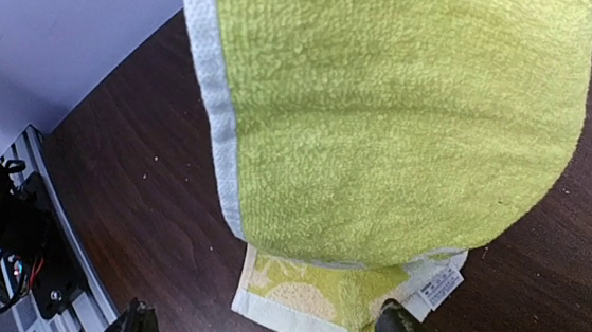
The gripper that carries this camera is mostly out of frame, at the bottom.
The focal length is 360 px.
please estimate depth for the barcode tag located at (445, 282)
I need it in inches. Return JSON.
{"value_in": 8.1}
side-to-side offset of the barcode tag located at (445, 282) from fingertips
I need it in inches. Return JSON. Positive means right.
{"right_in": 4.9}
